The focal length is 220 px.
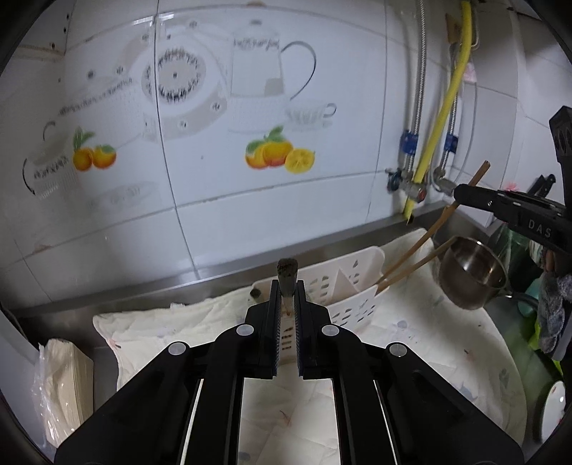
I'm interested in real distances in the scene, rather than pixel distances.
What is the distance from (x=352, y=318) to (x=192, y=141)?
31.3cm

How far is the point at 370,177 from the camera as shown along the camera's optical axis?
36.9cm

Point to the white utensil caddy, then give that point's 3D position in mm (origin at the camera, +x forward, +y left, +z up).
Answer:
(352, 286), at (300, -92, -79)

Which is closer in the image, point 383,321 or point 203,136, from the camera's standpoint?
point 203,136

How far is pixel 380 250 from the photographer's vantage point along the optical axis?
0.314 meters

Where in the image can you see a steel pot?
(472, 272)

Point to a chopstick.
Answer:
(287, 277)

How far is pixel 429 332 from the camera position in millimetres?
324

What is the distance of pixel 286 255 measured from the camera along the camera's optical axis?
0.356 meters

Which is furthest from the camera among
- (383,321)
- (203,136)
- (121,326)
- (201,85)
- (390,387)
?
(383,321)

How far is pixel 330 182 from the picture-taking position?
0.340m

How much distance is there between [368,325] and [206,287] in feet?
0.941

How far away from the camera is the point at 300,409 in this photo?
23.9 centimetres

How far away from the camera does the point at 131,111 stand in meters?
0.171

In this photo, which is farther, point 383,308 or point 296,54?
point 383,308

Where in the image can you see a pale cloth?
(411, 343)

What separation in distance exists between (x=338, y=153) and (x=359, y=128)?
5.5 cm

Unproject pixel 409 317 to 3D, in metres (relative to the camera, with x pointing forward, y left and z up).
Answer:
(0.360, -0.238, -0.169)

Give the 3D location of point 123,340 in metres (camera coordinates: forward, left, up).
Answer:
(0.263, 0.282, -0.186)

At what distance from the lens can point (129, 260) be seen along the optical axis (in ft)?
0.861

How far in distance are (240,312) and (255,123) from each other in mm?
282
